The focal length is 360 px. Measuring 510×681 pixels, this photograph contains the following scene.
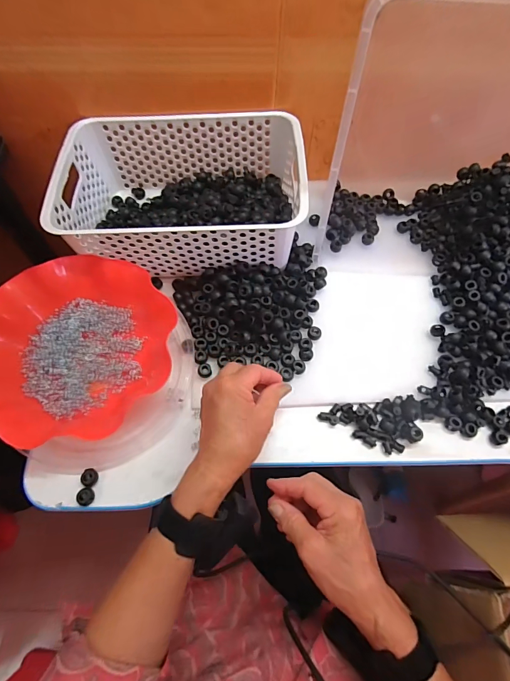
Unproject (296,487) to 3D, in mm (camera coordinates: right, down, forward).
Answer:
(40, 144, 354)

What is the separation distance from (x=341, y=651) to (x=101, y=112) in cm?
73.0

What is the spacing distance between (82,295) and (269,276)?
0.243 meters

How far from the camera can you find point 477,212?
516 mm

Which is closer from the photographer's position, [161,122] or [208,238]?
[208,238]

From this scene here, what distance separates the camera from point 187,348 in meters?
0.455

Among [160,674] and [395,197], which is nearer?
[160,674]

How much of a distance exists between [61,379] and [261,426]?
260 millimetres

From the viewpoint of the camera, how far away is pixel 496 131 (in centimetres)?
50.8

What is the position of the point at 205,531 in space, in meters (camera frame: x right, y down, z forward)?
(-0.045, 0.175, 0.331)

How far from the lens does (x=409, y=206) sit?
562mm

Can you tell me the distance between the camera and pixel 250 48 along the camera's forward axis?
1.445 feet

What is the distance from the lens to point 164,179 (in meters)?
0.572

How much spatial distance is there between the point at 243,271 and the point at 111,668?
1.317 feet

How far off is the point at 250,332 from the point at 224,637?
0.339 metres

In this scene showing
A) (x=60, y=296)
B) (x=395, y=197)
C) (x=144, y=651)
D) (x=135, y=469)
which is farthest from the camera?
(x=395, y=197)

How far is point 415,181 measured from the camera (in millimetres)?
561

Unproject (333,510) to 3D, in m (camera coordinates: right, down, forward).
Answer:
(0.070, 0.151, 0.321)

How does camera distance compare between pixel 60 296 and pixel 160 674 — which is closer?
pixel 160 674

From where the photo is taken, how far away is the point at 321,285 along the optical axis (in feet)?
1.622

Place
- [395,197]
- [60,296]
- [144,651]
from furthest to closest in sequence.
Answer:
1. [395,197]
2. [60,296]
3. [144,651]

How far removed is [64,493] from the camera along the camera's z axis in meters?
0.390

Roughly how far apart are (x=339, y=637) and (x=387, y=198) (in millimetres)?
566
